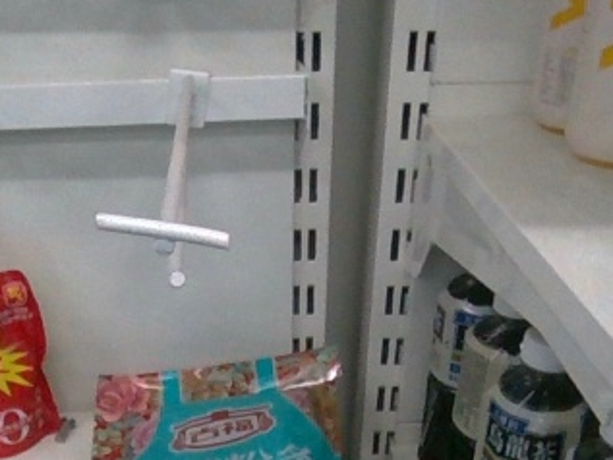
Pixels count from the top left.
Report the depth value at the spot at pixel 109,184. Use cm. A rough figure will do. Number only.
56
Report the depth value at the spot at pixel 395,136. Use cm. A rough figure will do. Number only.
59
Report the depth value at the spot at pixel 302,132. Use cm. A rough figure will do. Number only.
58
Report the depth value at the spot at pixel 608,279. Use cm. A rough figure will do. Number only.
33
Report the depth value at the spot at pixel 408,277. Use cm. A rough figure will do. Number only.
63
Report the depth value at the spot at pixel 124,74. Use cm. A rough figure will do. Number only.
53
